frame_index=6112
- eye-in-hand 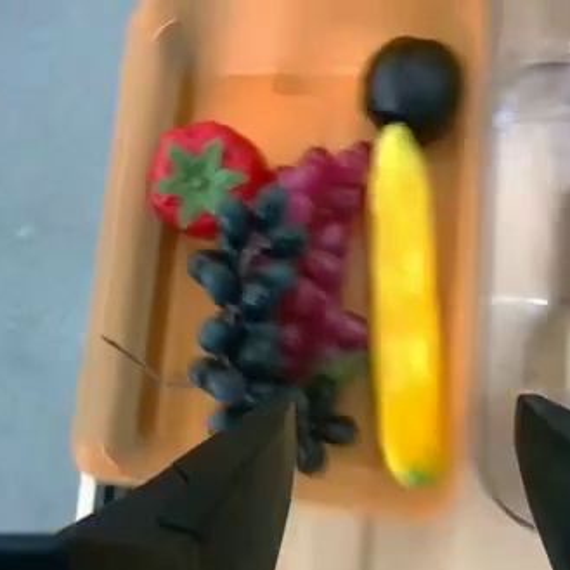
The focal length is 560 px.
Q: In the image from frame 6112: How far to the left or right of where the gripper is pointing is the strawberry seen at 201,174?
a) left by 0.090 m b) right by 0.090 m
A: a)
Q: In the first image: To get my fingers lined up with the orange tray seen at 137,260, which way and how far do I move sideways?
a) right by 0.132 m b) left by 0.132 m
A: b)
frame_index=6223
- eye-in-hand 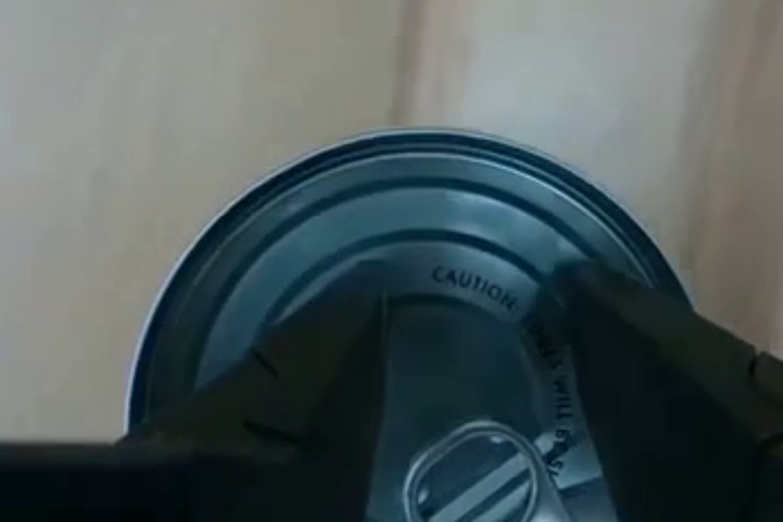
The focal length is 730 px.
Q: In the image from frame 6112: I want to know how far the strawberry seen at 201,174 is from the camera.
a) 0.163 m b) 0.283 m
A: b)
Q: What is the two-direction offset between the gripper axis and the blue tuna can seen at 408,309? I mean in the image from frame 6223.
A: Left by 0.011 m, down by 0.005 m
